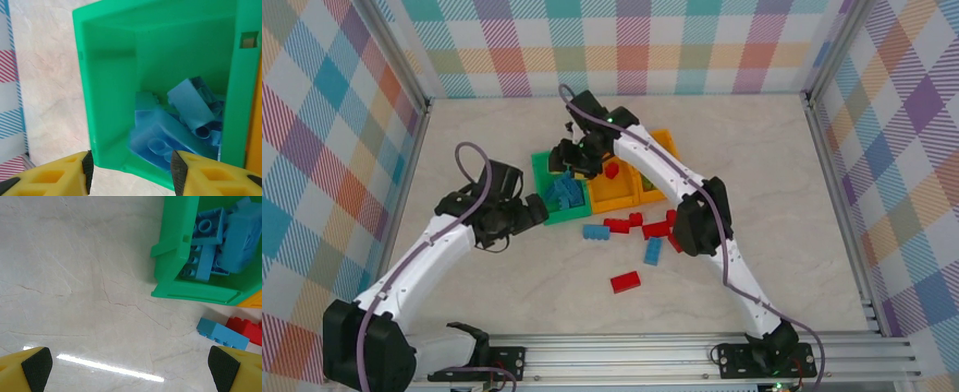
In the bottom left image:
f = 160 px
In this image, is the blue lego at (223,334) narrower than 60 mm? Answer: yes
